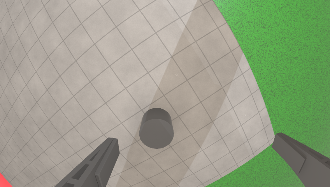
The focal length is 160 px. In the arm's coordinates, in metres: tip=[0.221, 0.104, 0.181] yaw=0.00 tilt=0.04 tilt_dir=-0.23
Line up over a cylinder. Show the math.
Cylinder: at (156, 128)
Spot straight below the gripper: (177, 88)
Offset right in the picture ≈ -0.029 m
Offset up in the picture ≈ -0.041 m
Picture right, in the arm's axes = (cos(yaw), sin(yaw)) = (cos(0.00), sin(0.00)) = (1.000, 0.000)
Picture up, in the arm's axes = (-sin(yaw), cos(yaw)) = (0.000, 1.000)
Move = offset right × picture right + offset up × picture up = -0.029 × (1.000, 0.000) + (-0.041) × (0.000, 1.000) = (-0.029, -0.041) m
Target = tip + move = (0.221, 0.104) + (-0.029, -0.041) = (0.192, 0.063) m
Length of the move = √((-0.029)² + (-0.041)²) = 0.050 m
Lined up already (within 0.02 m)? 0.050 ≥ 0.02, so no
